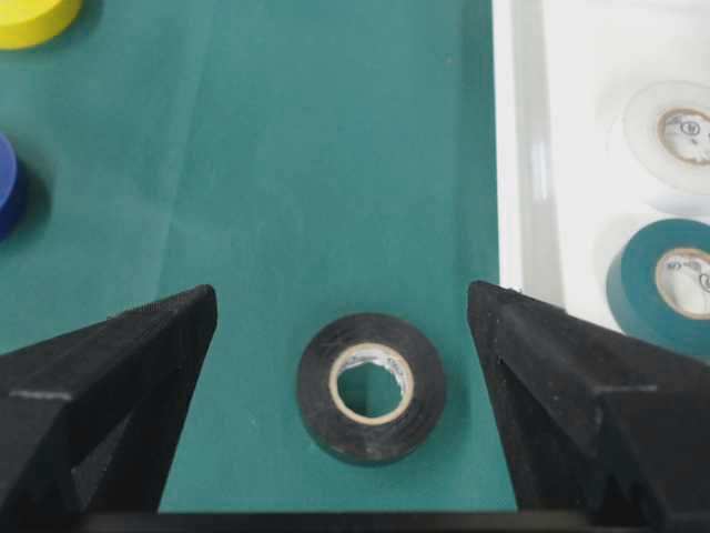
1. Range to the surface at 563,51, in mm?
416
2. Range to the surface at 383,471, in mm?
310
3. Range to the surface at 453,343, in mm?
337
